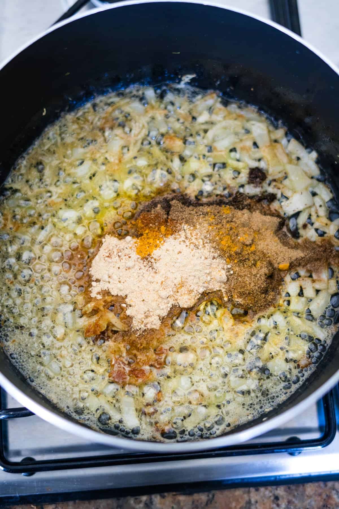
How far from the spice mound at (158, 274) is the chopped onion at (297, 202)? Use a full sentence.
The Euclidean distance from the chopped onion at (297, 202) to the spice mound at (158, 274) measures 0.107 metres.
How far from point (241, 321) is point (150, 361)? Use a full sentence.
The Euclidean distance from point (150, 361) to point (241, 321) measures 0.062 metres.
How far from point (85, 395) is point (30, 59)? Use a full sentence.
The Euclidean distance from point (30, 59) to point (85, 395) measures 0.209 metres.
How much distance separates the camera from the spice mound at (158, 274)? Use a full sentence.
From the lens, the spice mound at (158, 274) is about 0.343 metres away.
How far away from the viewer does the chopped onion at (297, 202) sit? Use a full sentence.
The chopped onion at (297, 202) is at a depth of 0.372 metres.
